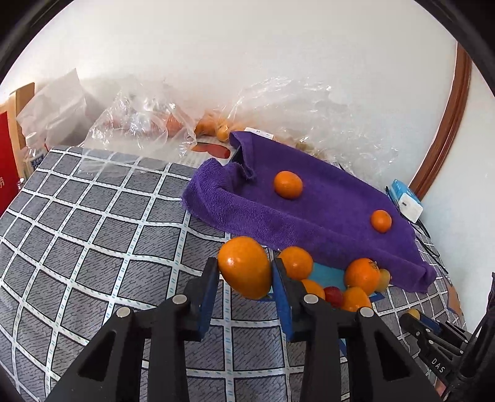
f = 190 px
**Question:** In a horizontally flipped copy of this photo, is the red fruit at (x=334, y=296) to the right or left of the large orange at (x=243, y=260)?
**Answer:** left

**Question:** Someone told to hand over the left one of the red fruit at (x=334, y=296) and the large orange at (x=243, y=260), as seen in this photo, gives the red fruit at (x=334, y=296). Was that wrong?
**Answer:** yes

